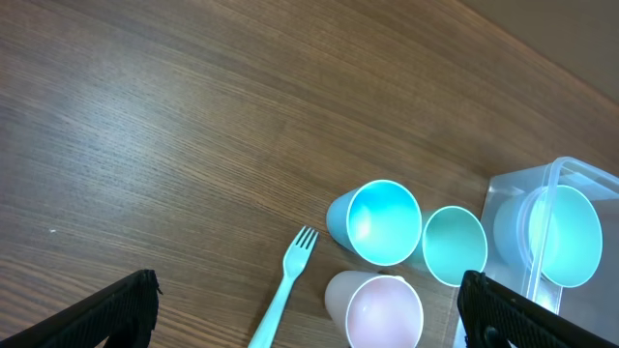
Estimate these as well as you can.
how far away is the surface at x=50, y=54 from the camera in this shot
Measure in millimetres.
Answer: 295
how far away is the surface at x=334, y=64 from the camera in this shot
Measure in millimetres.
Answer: 380
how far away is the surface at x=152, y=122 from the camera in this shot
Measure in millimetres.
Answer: 314
